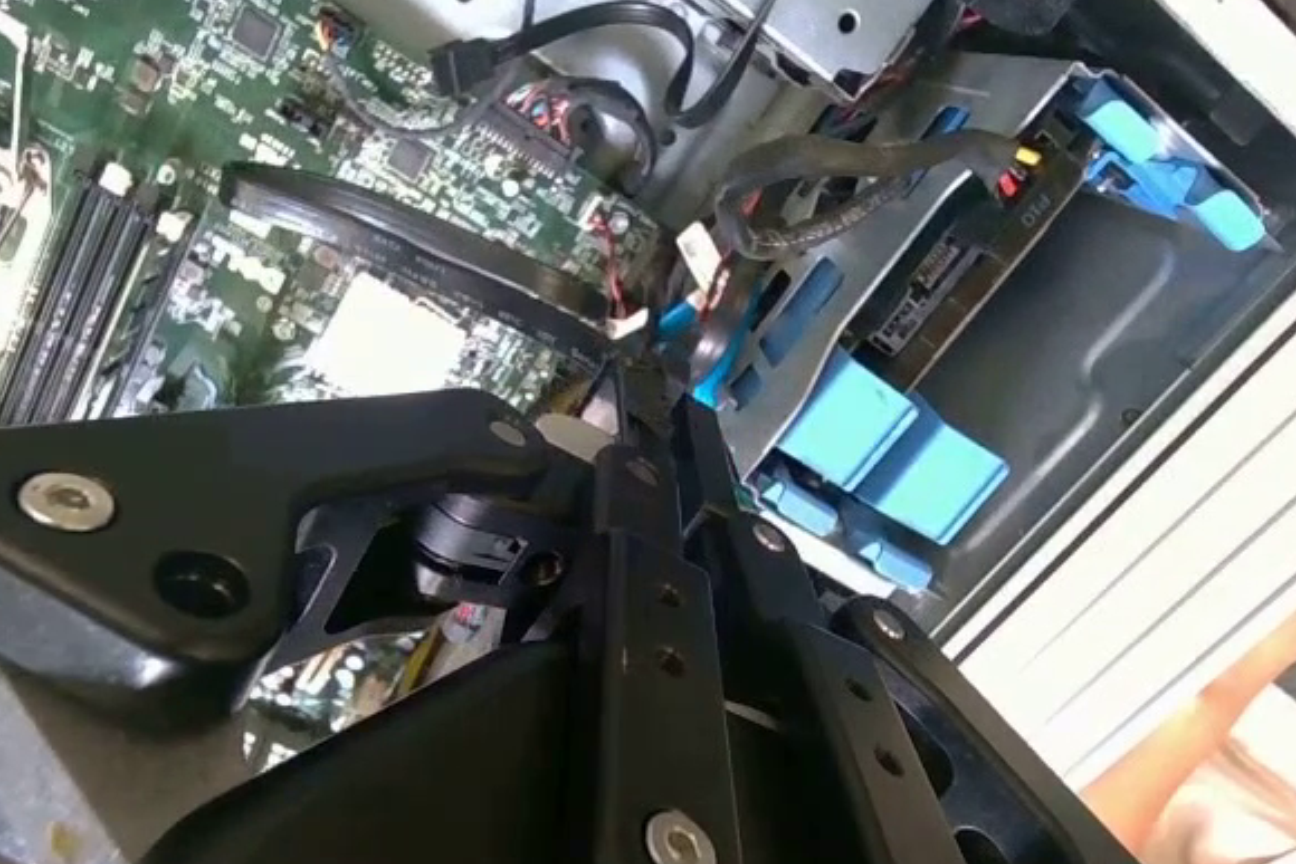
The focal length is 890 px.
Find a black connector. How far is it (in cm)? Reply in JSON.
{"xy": [461, 63], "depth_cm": 26.0}
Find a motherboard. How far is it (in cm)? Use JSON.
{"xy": [94, 68], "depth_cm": 27.8}
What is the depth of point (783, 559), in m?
0.120
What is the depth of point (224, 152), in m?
0.292
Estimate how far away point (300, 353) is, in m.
0.324
